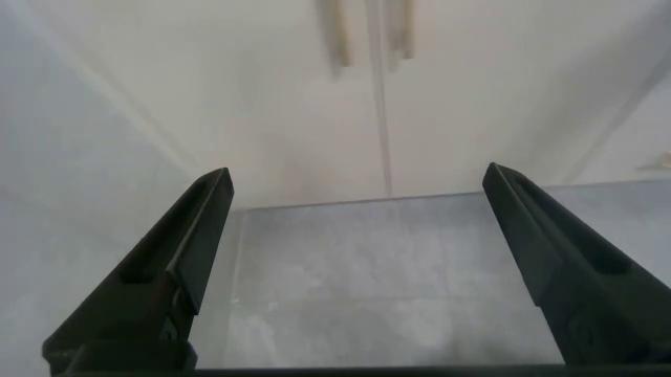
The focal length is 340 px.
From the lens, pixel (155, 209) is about 65.9 centimeters away.
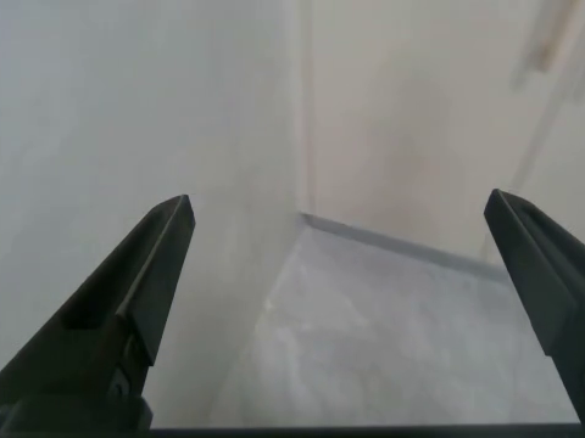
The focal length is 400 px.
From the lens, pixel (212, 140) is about 57.9 centimeters away.
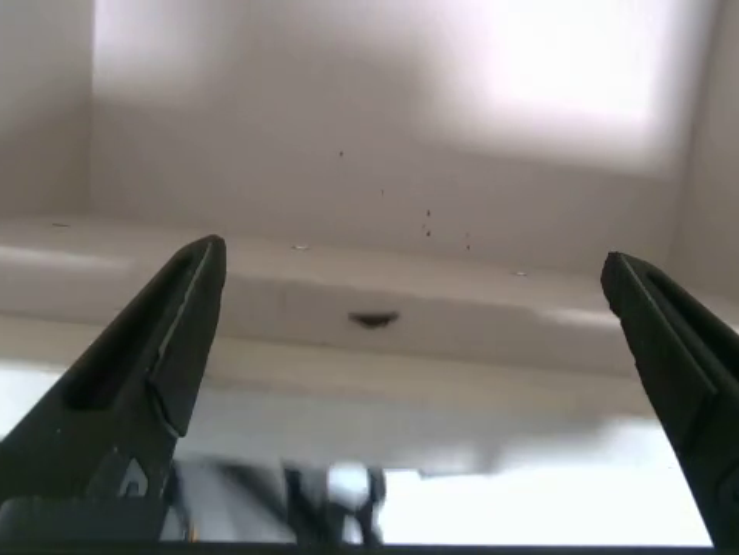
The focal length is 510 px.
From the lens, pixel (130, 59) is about 26.4 centimeters away.
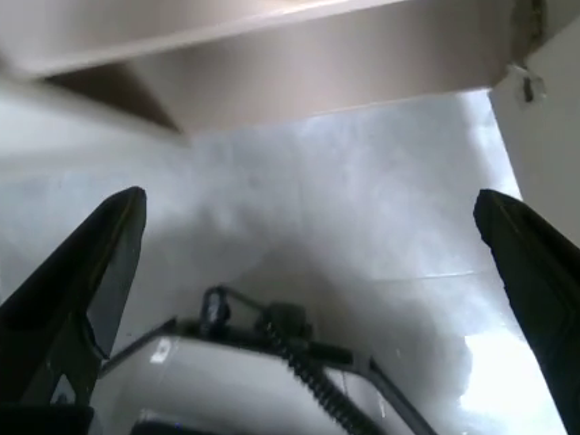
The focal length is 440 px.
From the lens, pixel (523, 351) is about 65.8 centimeters away.
